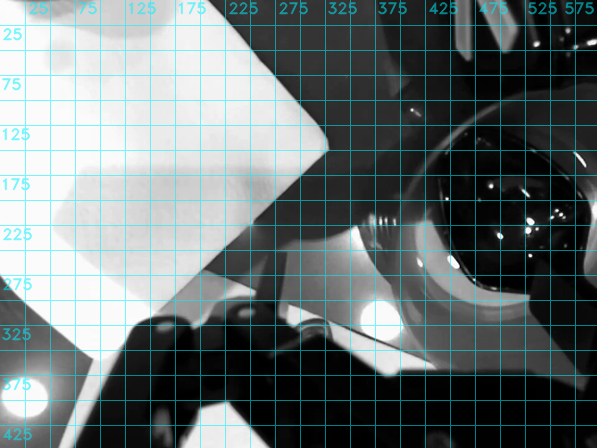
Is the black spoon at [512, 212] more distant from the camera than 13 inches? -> no
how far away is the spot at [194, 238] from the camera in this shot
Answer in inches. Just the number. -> 8.4
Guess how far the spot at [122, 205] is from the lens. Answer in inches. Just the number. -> 8.3
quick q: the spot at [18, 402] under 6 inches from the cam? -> no
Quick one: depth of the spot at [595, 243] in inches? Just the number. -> 7.8
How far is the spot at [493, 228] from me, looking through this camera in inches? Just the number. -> 7.0
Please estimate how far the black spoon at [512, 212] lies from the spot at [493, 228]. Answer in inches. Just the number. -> 0.4
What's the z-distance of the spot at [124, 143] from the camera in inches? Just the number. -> 8.0
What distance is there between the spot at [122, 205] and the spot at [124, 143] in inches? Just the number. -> 1.1
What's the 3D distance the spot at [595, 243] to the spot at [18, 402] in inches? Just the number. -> 11.5
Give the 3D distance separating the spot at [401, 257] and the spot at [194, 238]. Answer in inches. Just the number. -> 3.7
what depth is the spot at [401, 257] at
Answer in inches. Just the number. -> 7.5
